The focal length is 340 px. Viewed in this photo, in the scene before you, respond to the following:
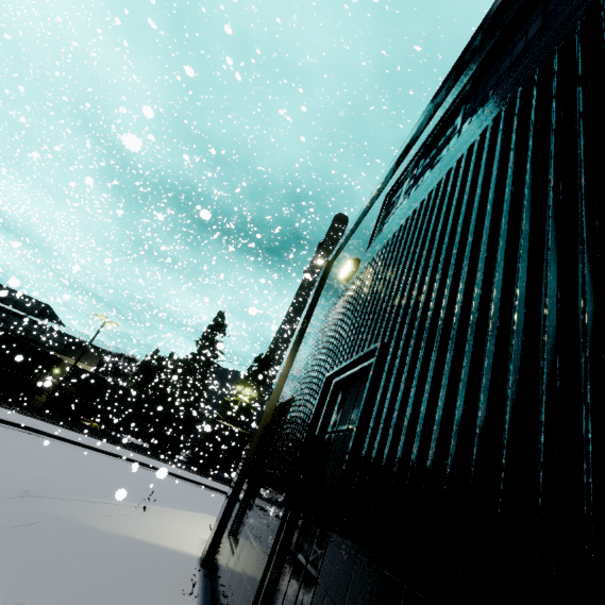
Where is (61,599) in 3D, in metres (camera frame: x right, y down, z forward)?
(-2.63, 3.25, 3.76)

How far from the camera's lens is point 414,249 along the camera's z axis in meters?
3.47

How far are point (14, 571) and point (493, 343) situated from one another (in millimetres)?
5648

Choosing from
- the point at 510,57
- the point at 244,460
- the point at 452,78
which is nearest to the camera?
the point at 510,57

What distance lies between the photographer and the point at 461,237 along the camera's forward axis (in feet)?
8.26

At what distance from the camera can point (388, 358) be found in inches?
110

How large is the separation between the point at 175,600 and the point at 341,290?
17.6ft

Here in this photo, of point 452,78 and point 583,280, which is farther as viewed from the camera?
point 452,78

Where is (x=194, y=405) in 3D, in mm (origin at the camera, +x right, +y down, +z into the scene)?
(-14727, 14233, 47096)

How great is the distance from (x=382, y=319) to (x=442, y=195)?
1.38 metres

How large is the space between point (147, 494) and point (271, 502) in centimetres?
1160

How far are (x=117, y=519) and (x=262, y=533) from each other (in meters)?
5.30

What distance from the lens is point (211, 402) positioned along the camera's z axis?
49075 mm

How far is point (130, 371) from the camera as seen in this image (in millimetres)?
51064

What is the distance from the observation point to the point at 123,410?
31.7m

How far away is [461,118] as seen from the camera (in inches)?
178

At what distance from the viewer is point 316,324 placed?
25.2 ft

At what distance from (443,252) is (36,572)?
581 cm

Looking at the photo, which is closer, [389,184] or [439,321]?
[439,321]

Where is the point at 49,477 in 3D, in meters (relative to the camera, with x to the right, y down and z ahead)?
(-7.30, 5.11, 10.08)

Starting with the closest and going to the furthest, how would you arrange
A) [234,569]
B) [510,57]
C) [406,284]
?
[406,284] < [510,57] < [234,569]

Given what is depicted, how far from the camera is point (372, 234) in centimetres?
619

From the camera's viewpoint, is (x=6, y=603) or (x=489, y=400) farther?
(x=6, y=603)
